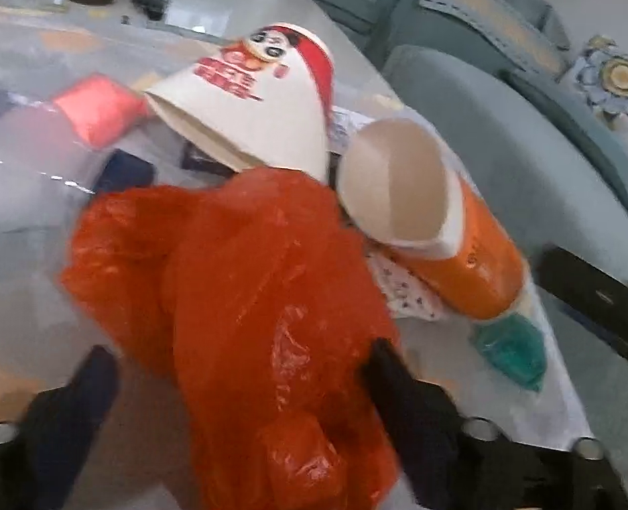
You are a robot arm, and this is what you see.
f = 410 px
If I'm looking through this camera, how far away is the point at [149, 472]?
approximately 106mm
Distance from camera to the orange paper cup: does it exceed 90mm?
yes
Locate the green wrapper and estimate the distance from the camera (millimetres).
[510, 344], 215mm
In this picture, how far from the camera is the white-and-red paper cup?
approximately 166mm
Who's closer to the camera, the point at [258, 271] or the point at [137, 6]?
the point at [258, 271]
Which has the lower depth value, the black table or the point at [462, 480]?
I'd need a view that shows the black table, and this one doesn't.
